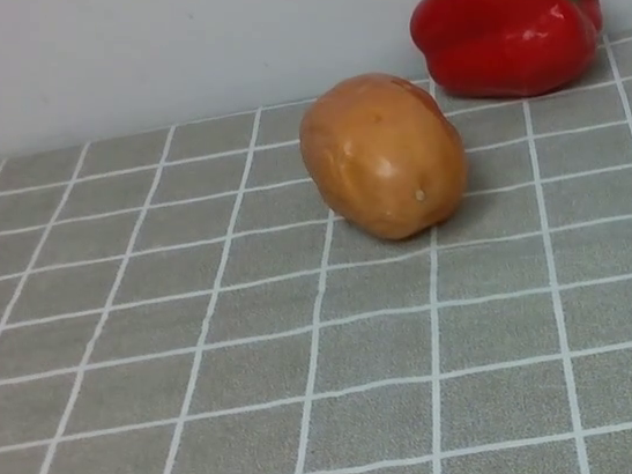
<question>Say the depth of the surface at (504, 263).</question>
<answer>39.5 centimeters</answer>
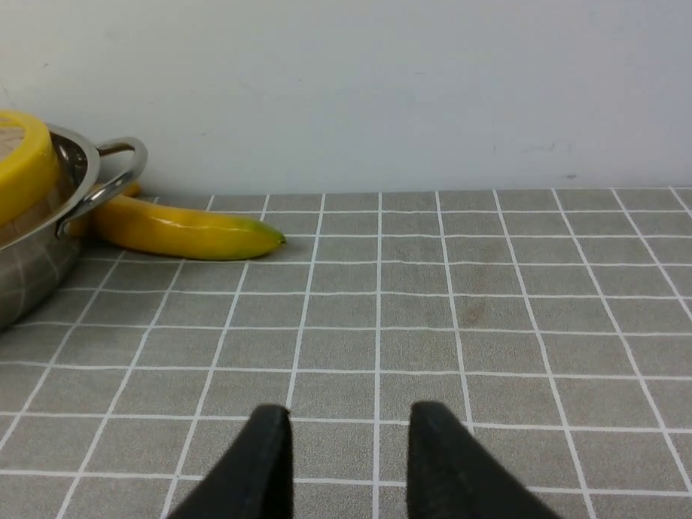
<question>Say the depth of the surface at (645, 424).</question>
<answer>34.4 centimeters</answer>
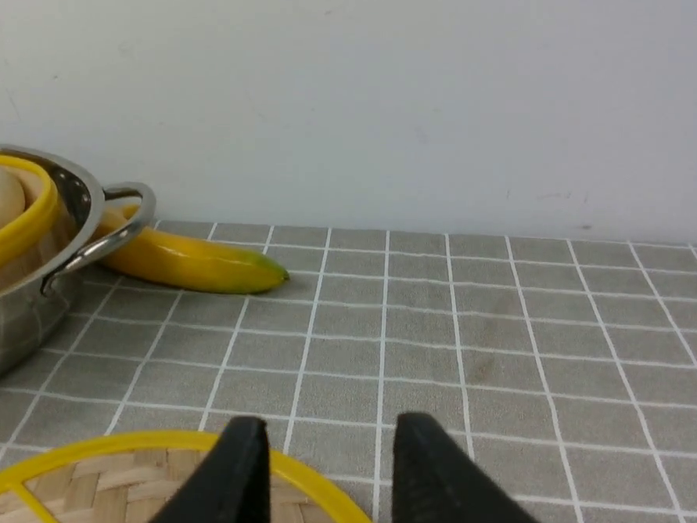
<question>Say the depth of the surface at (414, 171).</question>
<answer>57.0 centimeters</answer>
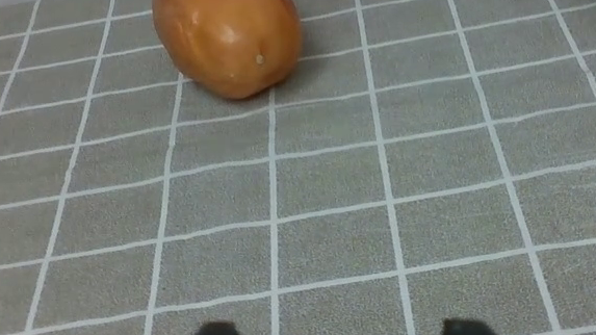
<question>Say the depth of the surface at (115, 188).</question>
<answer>39.7 centimeters</answer>
